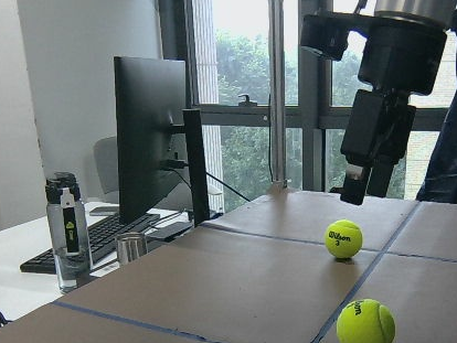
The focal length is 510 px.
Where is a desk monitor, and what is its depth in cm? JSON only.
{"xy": [155, 138], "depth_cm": 113.4}
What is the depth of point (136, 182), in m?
1.048
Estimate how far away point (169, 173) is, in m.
1.244
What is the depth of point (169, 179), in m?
1.246
